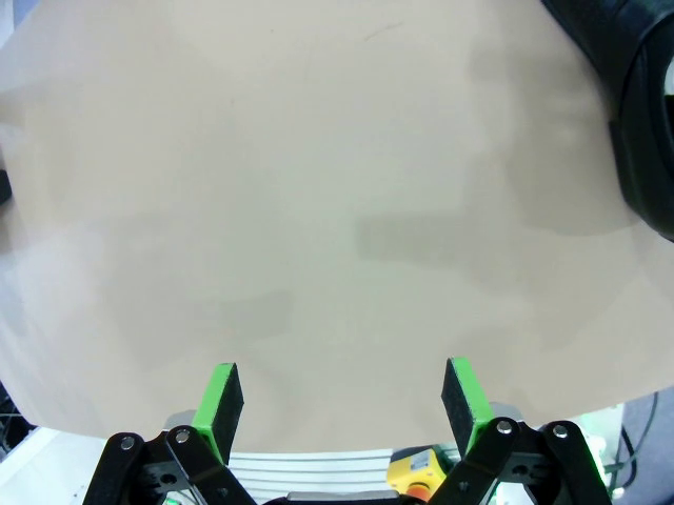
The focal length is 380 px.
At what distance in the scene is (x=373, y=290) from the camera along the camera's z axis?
284mm

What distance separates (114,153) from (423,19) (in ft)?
0.927

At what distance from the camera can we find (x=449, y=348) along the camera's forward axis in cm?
28.5

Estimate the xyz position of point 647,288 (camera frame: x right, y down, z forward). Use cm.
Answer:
(24.0, 2.3, 22.7)

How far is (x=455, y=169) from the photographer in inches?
9.43

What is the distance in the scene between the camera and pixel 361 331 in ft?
0.979

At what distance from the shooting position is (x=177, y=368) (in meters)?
0.371

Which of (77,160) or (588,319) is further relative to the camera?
(77,160)

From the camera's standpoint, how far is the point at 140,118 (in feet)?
0.929

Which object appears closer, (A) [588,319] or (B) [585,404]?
(A) [588,319]

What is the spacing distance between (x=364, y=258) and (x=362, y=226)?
2.4 centimetres

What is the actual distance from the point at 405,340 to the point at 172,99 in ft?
0.882

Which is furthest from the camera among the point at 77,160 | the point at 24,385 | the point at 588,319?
the point at 24,385

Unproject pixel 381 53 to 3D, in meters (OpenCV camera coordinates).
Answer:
(0.029, -0.135, 0.225)

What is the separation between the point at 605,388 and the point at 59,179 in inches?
22.60

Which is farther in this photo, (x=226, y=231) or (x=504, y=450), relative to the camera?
(x=226, y=231)

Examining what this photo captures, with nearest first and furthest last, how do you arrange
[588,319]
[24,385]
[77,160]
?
[588,319], [77,160], [24,385]

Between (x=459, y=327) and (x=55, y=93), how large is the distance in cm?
45.2

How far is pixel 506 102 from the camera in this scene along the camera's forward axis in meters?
0.216

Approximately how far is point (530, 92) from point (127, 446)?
0.271m

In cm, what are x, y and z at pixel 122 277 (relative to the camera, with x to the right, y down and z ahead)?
(-21.9, 1.8, 34.8)

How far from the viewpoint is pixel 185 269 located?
322 millimetres

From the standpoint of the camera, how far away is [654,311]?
0.753ft
